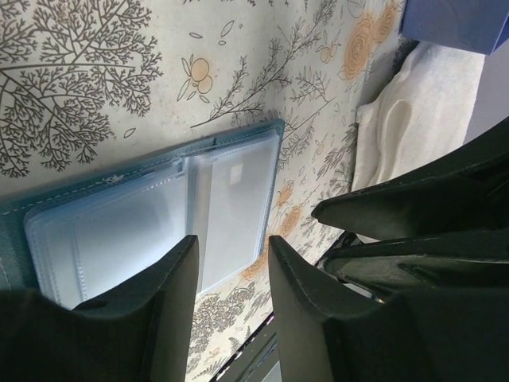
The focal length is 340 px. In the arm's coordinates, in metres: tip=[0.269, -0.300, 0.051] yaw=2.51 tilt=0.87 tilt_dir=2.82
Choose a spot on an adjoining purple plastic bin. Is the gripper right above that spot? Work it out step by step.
Adjoining purple plastic bin: pixel (470, 25)
Going straight down, the gripper lands at: (190, 210)
Error right in the picture ≈ 0.239 m
Error up in the picture ≈ 0.056 m
Picture right, in the arm's axes = (cos(yaw), sin(yaw)) = (cos(2.51), sin(2.51)) = (-0.807, 0.590)
Picture up, in the arm's axes = (-sin(yaw), cos(yaw)) = (-0.590, -0.807)
Move = error right * picture right + error up * picture up = 0.239 * (-0.807, 0.590) + 0.056 * (-0.590, -0.807) = (-0.226, 0.096) m
Target = tip + move = (0.269, -0.300) + (-0.226, 0.096) = (0.043, -0.204) m
Length of the move = sqrt((-0.226)^2 + 0.096^2) = 0.246 m
Lined up (within 0.02 m)? 0.246 >= 0.02, so no
